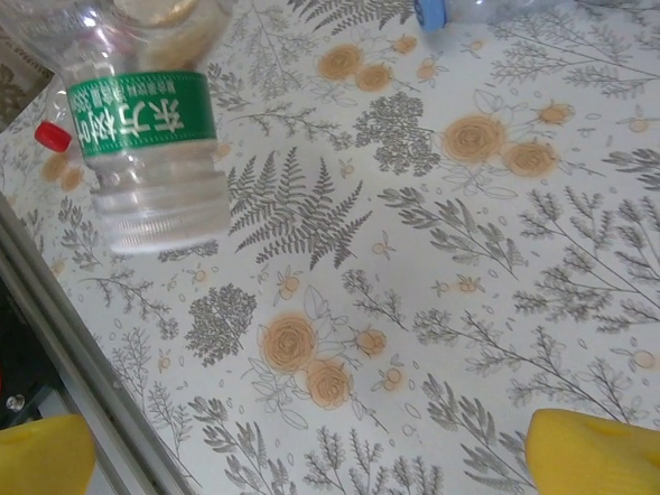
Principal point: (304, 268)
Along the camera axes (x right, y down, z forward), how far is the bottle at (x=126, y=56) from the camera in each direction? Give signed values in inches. (-1.8, -2.2, 4.4)
